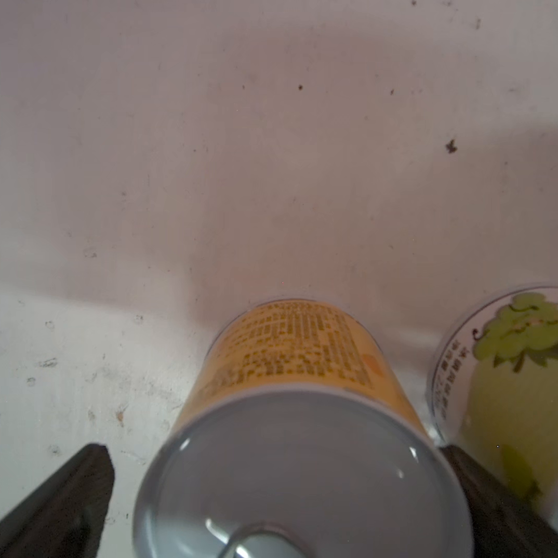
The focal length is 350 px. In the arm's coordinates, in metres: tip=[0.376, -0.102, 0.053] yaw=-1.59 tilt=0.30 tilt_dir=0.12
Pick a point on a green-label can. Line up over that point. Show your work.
Green-label can: at (550, 372)
Going straight down, the gripper lands at: (268, 465)
Error right in the picture ≈ 0.071 m
Error up in the picture ≈ 0.026 m
Picture right, in the arm's axes = (cos(yaw), sin(yaw)) = (cos(-1.59), sin(-1.59)) = (-0.019, -1.000)
Picture up, in the arm's axes = (-sin(yaw), cos(yaw)) = (1.000, -0.019)
Move = error right · picture right + error up · picture up = 0.071 · (-0.019, -1.000) + 0.026 · (1.000, -0.019) = (0.025, -0.071) m
Target = tip + move = (0.376, -0.102) + (0.025, -0.071) = (0.401, -0.173) m
Length of the move = √(0.025² + (-0.071)²) = 0.075 m
Lined up to begin with (within 0.02 m)? 0.075 ≥ 0.02, so no
